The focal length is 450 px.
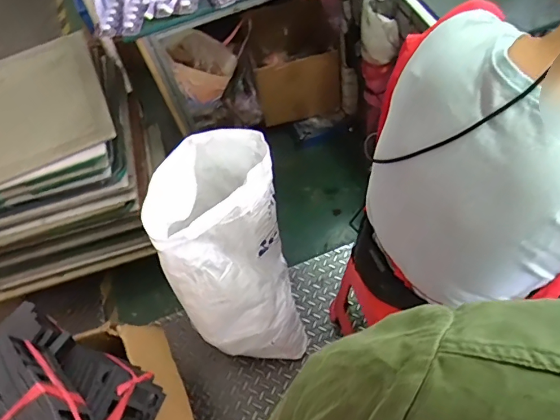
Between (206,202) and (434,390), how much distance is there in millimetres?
1153

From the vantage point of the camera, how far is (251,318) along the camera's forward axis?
124.3 centimetres

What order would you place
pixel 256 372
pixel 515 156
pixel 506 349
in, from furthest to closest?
pixel 256 372 → pixel 515 156 → pixel 506 349

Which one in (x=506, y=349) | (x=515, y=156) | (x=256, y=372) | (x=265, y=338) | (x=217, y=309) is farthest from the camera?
(x=256, y=372)

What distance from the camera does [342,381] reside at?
0.746ft

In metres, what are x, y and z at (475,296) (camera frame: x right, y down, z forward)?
(0.286, 0.126, 0.665)

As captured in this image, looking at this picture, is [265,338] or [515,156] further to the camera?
[265,338]

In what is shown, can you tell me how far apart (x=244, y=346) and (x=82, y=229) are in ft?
2.227

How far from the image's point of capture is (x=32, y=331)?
1.086 m

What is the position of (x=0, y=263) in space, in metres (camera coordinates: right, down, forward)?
(-0.930, 0.180, 1.516)

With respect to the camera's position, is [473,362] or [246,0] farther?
[246,0]

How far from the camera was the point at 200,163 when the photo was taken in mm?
1194

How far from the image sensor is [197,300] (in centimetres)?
110.7

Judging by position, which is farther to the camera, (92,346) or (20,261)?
(20,261)

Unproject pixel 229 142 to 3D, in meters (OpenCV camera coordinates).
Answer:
(-0.125, -0.167, 1.123)

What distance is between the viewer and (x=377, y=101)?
1333 millimetres

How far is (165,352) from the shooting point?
50.86 inches

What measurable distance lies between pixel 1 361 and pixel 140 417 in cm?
33.9

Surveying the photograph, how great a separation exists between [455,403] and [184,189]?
97.9cm

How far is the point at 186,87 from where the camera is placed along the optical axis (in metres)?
1.574

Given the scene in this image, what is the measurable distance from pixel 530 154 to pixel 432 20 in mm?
674

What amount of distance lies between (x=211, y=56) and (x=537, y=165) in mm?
1293

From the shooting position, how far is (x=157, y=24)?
46.64 inches
